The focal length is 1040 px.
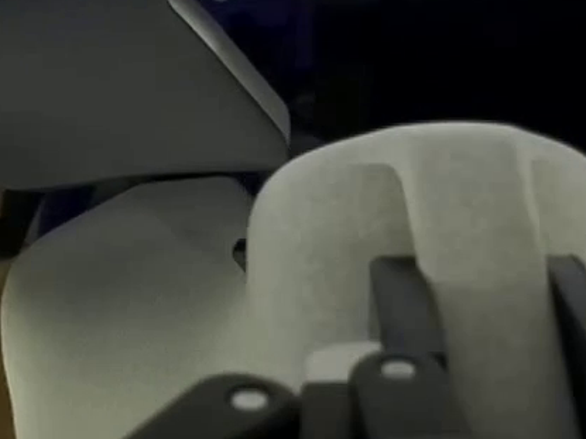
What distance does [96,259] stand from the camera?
1533mm

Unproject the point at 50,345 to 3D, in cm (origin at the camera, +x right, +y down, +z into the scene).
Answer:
(-35.3, 18.2, 151.4)

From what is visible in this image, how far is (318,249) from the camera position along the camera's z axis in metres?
0.169

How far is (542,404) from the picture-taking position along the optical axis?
0.142m

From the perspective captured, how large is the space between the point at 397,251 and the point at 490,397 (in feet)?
0.106

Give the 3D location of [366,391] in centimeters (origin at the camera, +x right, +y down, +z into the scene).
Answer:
(0.9, 2.1, 12.5)

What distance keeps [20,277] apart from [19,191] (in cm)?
16.4

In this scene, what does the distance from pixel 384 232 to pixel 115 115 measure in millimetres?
1240

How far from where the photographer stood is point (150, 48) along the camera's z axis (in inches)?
48.89

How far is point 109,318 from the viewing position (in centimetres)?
149.7

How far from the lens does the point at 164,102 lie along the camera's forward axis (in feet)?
4.396

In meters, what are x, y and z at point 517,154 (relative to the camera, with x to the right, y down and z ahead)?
(0.036, -0.011, 0.166)

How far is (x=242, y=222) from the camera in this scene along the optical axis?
1532 mm

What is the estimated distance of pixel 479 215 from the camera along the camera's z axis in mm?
161

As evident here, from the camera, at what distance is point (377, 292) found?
0.512ft
